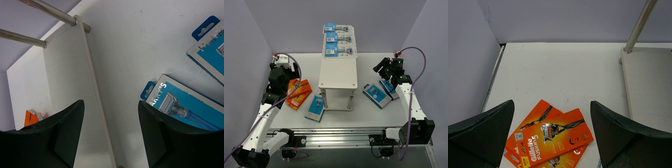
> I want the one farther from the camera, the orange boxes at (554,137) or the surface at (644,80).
the surface at (644,80)
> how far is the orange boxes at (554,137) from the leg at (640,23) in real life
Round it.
40 cm
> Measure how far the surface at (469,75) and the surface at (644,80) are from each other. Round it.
57 cm
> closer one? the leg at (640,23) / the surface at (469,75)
the leg at (640,23)
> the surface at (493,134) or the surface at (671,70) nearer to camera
the surface at (493,134)
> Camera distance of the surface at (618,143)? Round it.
8 cm
